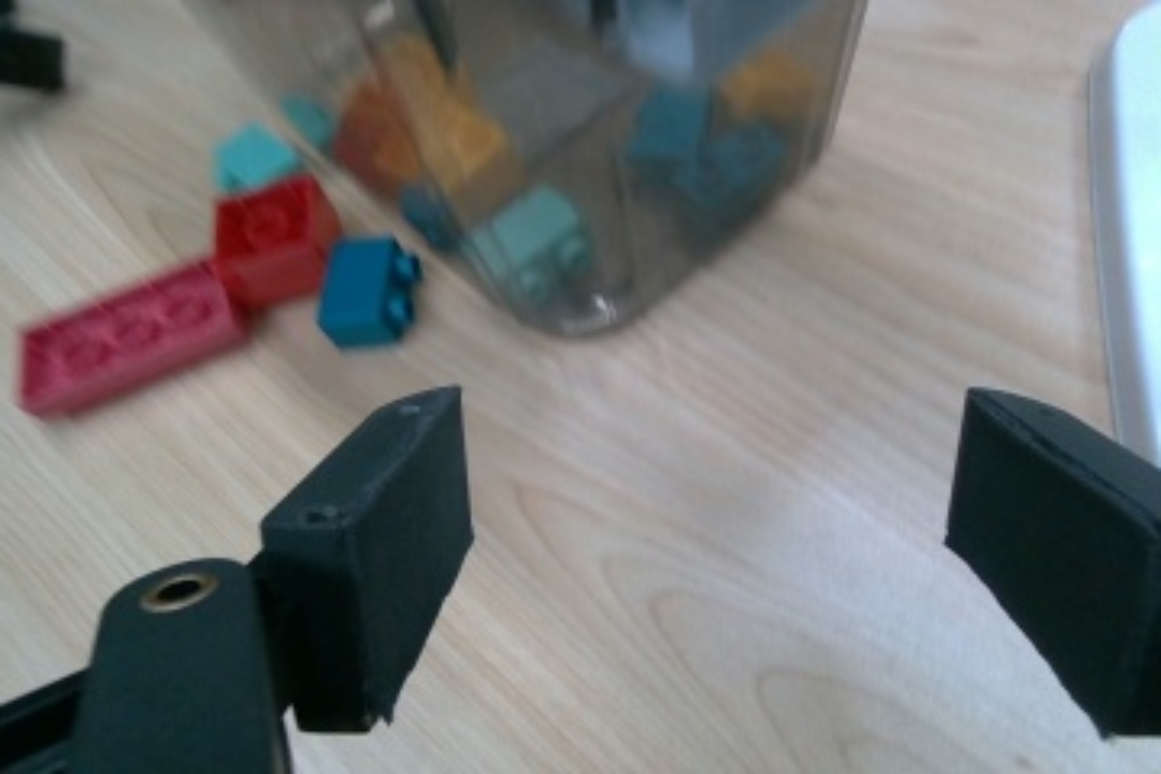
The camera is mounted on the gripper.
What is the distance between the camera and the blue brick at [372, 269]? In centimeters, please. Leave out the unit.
20.7
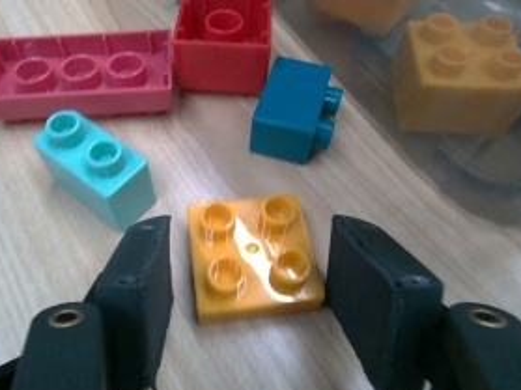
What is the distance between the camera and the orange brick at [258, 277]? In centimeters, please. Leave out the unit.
9.7
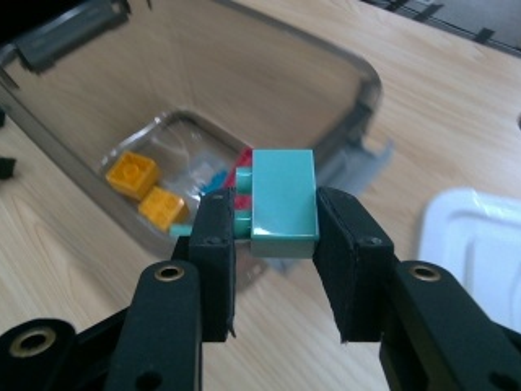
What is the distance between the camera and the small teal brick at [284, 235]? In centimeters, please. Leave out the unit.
9.2
